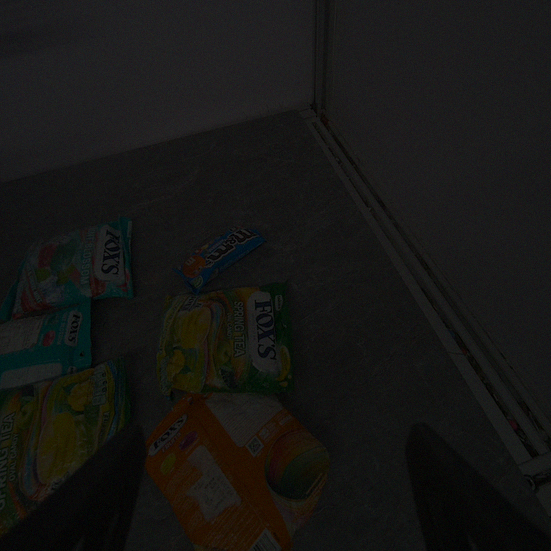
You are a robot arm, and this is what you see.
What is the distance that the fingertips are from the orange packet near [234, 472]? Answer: Distance is 195 millimetres.
